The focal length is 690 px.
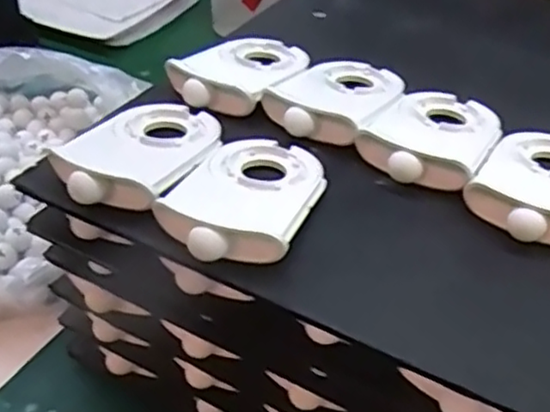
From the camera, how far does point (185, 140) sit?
338mm

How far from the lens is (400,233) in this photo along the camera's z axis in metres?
0.302

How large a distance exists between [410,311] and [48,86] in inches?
15.85

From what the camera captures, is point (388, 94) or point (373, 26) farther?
point (373, 26)

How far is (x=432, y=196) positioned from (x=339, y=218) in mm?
49

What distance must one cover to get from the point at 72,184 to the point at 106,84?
0.227m

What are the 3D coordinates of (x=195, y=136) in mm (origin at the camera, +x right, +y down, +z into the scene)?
(-39, -35, 344)

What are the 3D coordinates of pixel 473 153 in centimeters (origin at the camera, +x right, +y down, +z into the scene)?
(9.5, -2.5, 32.9)

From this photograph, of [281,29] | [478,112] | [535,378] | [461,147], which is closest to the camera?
[535,378]

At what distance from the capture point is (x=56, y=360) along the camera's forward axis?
407 millimetres

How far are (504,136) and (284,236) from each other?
0.467ft

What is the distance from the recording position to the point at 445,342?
0.856ft

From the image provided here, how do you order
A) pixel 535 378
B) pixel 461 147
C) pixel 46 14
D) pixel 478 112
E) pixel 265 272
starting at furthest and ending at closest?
pixel 46 14, pixel 478 112, pixel 461 147, pixel 265 272, pixel 535 378

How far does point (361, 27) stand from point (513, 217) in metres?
0.232

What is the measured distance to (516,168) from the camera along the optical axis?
1.058 feet

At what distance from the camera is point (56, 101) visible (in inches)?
22.34

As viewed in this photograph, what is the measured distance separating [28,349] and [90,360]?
40mm

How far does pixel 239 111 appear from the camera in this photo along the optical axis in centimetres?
36.7

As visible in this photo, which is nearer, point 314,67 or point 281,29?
point 314,67

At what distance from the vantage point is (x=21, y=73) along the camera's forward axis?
0.548 metres

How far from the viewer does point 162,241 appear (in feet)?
0.968

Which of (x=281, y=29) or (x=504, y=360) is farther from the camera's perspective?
(x=281, y=29)

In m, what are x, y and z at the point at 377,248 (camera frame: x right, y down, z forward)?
(0.044, 0.018, 0.294)
